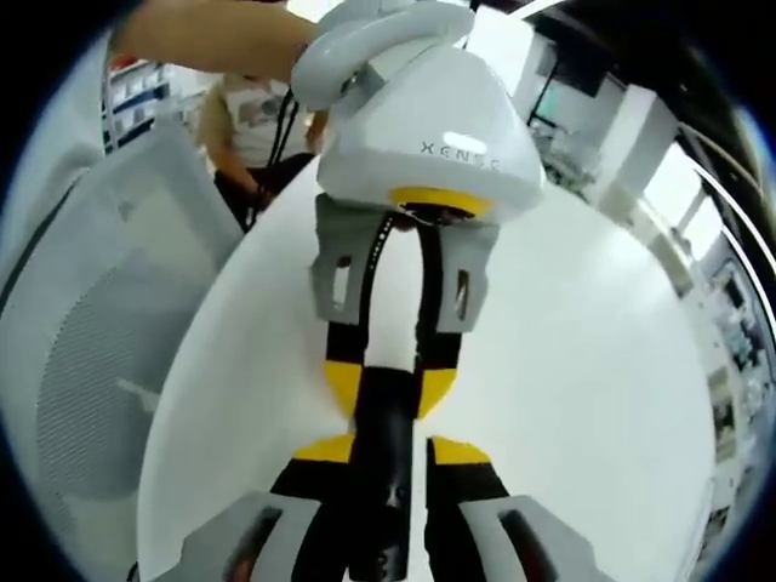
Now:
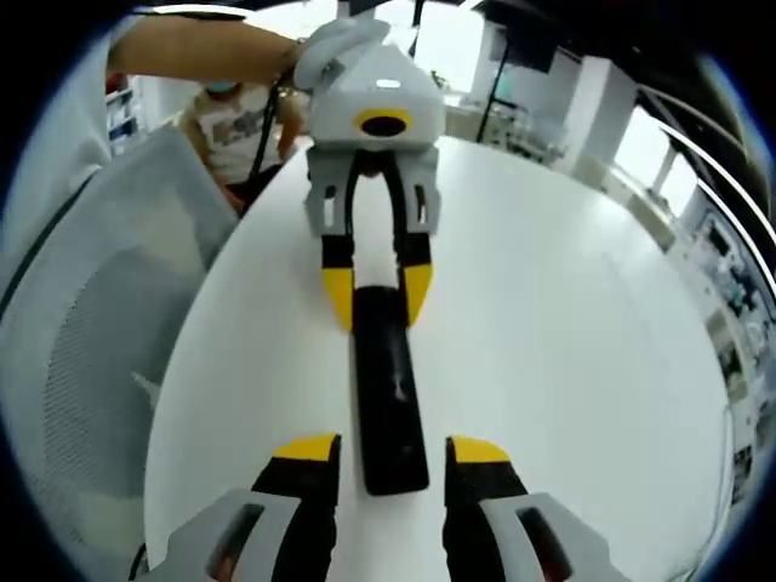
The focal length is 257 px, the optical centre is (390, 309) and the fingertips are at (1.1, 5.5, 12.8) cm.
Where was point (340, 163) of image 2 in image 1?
[361, 223]
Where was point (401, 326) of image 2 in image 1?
[409, 419]
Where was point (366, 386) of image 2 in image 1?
[360, 482]
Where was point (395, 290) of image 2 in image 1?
[409, 374]
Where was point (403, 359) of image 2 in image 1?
[403, 461]
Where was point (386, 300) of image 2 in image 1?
[397, 386]
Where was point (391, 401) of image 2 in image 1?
[383, 506]
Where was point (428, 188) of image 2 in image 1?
[475, 276]
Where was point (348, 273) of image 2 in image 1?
[357, 368]
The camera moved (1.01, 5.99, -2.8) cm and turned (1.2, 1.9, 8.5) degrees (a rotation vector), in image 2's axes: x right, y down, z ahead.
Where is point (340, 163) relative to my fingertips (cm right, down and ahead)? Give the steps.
In image 1: (361, 223)
Lens distortion: too large to triangulate
Depth ≈ 15.1 cm
Right of the camera ≈ -3.4 cm
Down from the camera ≈ -9.9 cm
From the fingertips = (right, down, depth) - fingertips = (-3.4, -9.9, 15.1) - (1.1, 5.5, 12.8) = (-4.5, -15.4, 2.3) cm
Is that point where the fingertips would close? no
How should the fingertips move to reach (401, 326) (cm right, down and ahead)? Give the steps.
In image 1: (409, 419)
Lens distortion: small
With the camera's turn undone = (409, 419) rotated by (-1.2, -1.9, -8.5) degrees = (417, 422)
Disparity in y = 422 - 326 = 96 px
Pixels from centre = 422 - 309 = 113 px
Depth = (focal length × move down - pixels from centre × move ahead) / disparity = (257 × 5.99 - 113 × (-2.8)) / 96 = (1539.43 - (-316.4)) / 96 = 1855.83 / 96 = 19.3 cm
Right of the camera = (x - centre x) × depth / focal length = (401 - 390) × 19.3 / 257 = 0.8 cm
Down from the camera = (y - centre y) × depth / focal length = (326 - 309) × 19.3 / 257 = 1.3 cm
From the fingertips = (right, down, depth) - fingertips = (0.8, 1.3, 19.3) - (1.1, 5.5, 12.8) = (-0.3, -4.2, 6.5) cm
Is that point where the fingertips would close? no
